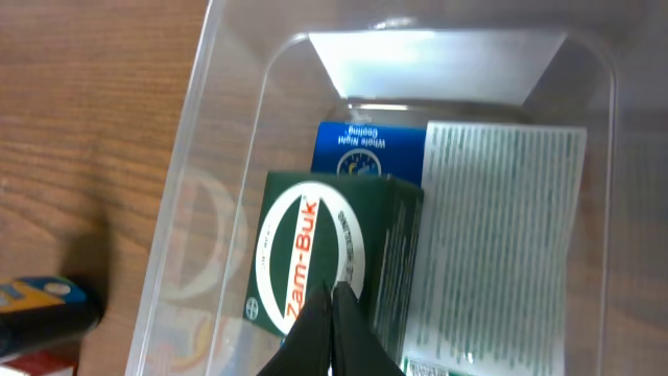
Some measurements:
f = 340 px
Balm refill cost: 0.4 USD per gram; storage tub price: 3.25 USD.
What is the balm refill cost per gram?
The balm refill costs 0.4 USD per gram.
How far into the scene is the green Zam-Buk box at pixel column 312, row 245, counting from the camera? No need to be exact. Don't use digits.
thirteen centimetres
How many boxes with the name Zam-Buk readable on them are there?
There is one box with Zam-Buk readable on it.
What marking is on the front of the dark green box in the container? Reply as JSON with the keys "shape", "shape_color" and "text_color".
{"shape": "oval", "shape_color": "white", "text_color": "red"}
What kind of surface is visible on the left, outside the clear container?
Brown wood-grain surface
